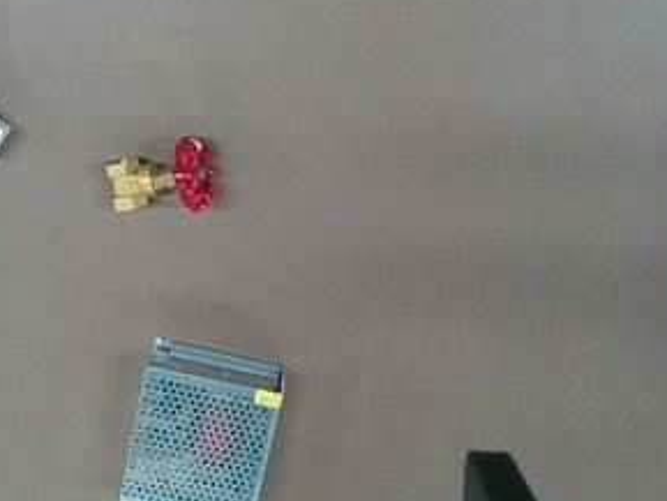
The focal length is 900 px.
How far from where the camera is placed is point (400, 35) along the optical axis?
618 millimetres

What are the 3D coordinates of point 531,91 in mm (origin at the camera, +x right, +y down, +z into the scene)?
(139, -113, 635)

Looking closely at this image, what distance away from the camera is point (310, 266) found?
2.159 ft

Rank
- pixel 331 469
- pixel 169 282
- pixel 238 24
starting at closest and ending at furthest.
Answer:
pixel 238 24, pixel 169 282, pixel 331 469

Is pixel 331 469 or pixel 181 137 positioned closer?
pixel 181 137

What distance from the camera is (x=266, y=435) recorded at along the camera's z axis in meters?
0.65

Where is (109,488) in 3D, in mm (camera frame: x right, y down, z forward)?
(-173, 182, 695)

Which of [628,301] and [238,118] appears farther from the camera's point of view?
[628,301]

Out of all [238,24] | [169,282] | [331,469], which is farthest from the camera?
[331,469]

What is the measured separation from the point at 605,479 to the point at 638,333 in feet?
0.39

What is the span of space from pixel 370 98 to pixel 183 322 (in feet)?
0.70

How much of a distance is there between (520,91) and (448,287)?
15.0 cm

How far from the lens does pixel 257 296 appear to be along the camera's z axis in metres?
0.66

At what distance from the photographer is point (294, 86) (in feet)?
2.04

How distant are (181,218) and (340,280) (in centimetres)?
12.5

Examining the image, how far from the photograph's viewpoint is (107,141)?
0.62 metres

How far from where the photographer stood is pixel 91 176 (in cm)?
63.0

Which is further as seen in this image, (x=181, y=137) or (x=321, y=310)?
(x=321, y=310)

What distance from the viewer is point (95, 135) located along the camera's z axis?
0.62 meters

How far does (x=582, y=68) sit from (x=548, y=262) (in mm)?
142

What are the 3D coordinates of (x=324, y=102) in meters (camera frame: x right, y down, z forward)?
(-0.007, -0.104, 0.627)

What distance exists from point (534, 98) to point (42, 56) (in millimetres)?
348

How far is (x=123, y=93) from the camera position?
2.019 feet
